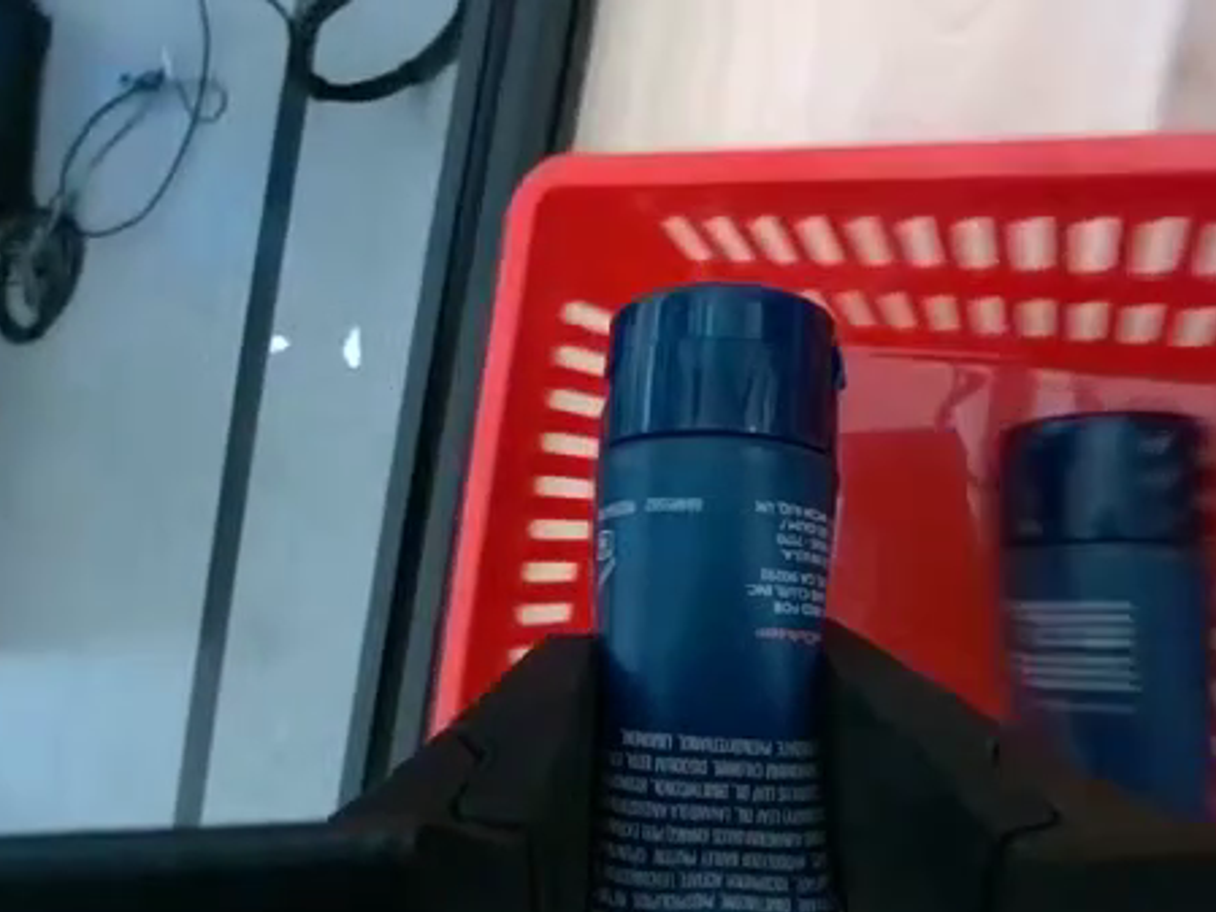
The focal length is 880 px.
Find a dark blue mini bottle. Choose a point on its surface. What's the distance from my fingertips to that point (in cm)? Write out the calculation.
Where the fingertips would meet: at (698, 650), depth ≈ 11.0 cm
Dark blue mini bottle: at (721, 464), depth ≈ 8.9 cm
Ahead = object depth - fingertip depth = 8.9 - 11.0 = -2.1 cm
Right of the fingertips ≈ 0.0 cm
Down from the fingertips ≈ -2.2 cm
Distance = √(ahead² + right² + down²) = √((-2.1)² + 0.0² + (-2.2)²) = 3.0 cm
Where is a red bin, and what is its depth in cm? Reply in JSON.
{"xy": [908, 220], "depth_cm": 10.8}
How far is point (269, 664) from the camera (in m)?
1.27
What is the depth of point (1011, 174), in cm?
9.3
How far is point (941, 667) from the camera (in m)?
0.15
